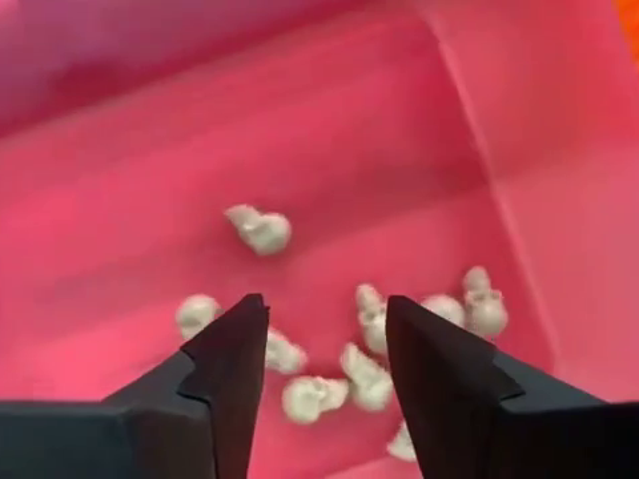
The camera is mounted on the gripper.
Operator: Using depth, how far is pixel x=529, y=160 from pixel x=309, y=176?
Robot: approximately 8.4cm
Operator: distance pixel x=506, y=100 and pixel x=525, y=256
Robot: approximately 6.0cm
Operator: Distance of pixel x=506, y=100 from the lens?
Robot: approximately 16.8cm
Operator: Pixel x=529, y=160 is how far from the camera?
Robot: approximately 16.9cm
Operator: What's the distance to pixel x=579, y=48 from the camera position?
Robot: approximately 16.4cm
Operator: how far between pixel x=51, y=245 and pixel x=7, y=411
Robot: approximately 14.3cm
